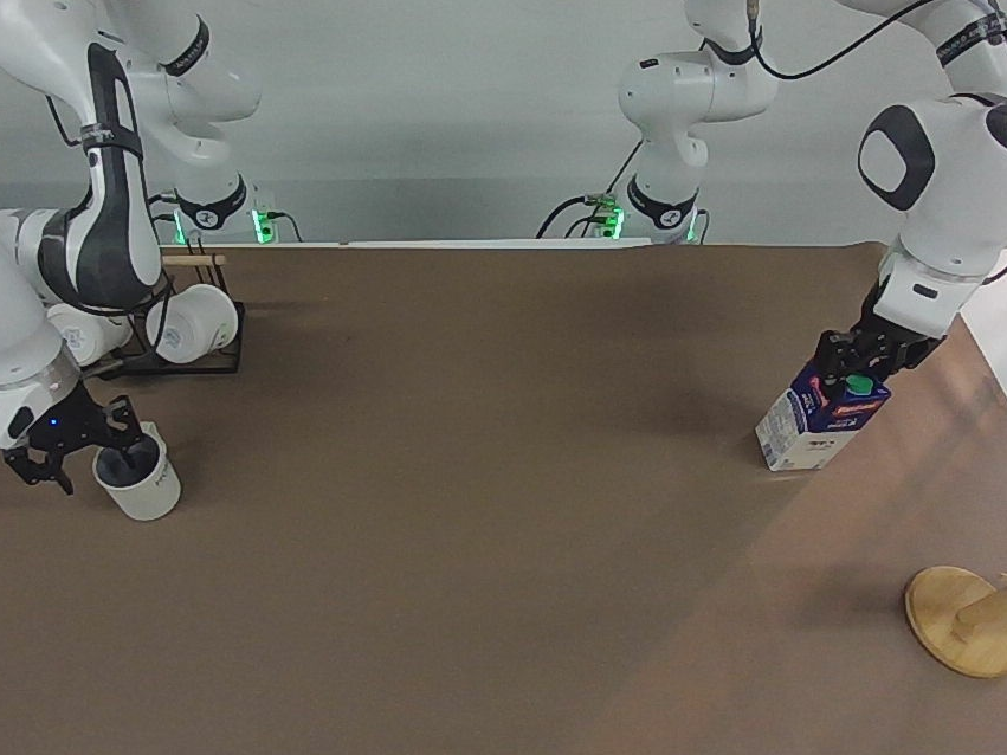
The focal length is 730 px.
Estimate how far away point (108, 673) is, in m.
0.831
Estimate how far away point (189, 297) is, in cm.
96.3
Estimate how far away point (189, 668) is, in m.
0.838
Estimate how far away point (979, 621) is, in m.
0.860
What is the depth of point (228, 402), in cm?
105.5
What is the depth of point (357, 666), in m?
0.840
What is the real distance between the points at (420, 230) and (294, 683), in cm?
144.3
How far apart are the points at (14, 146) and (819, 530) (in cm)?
189.6
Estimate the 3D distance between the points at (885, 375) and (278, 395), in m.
0.790
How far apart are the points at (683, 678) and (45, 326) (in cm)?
78.7
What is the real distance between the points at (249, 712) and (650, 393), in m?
0.688
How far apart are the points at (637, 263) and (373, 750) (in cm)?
85.4
